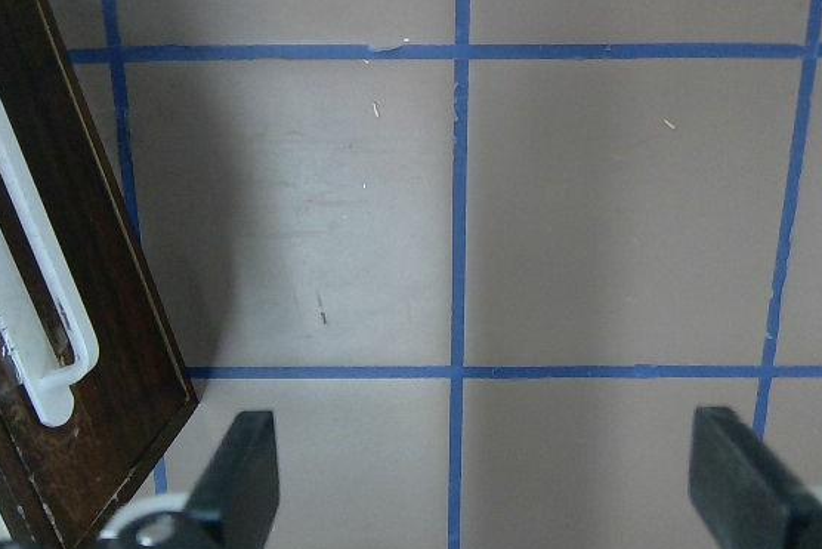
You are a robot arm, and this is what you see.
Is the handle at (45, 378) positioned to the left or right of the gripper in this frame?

With respect to the fingers, the handle at (45, 378) is located on the left.

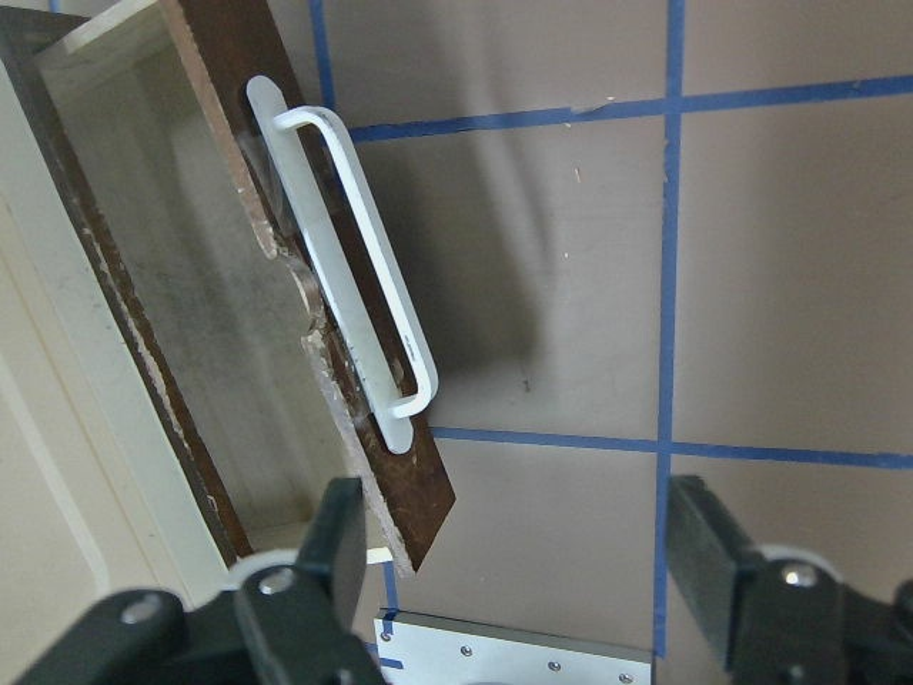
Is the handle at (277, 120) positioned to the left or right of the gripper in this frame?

With respect to the fingers, the handle at (277, 120) is located on the left.

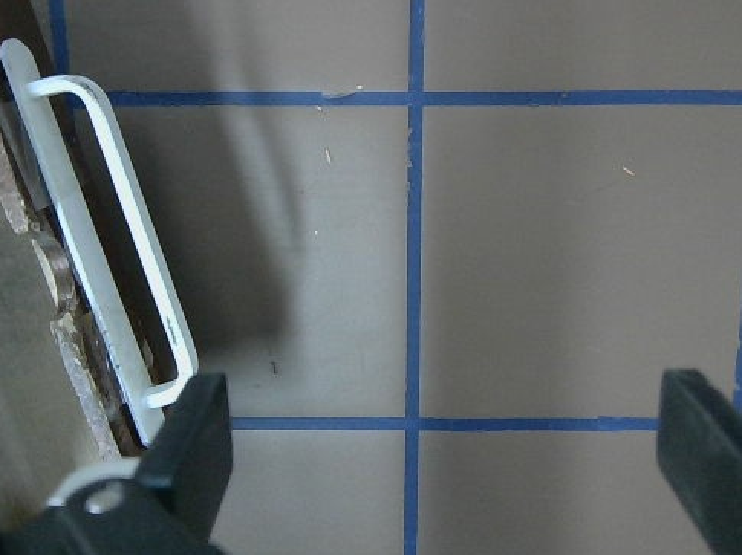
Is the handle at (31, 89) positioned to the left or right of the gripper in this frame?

With respect to the fingers, the handle at (31, 89) is located on the left.

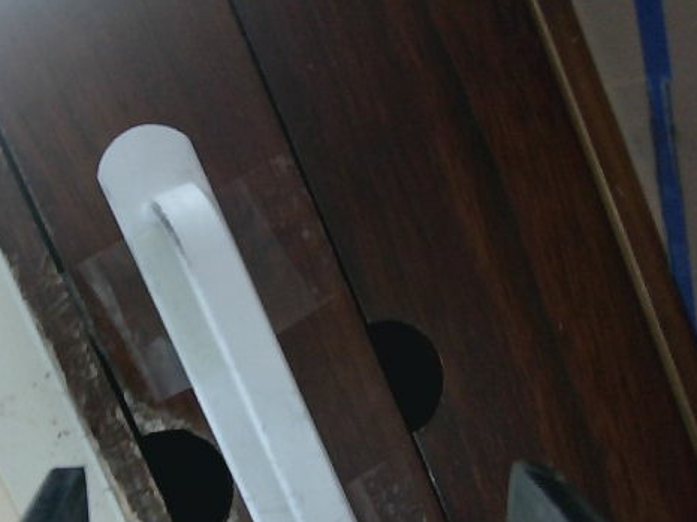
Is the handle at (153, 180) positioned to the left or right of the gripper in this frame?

With respect to the fingers, the handle at (153, 180) is located on the left.

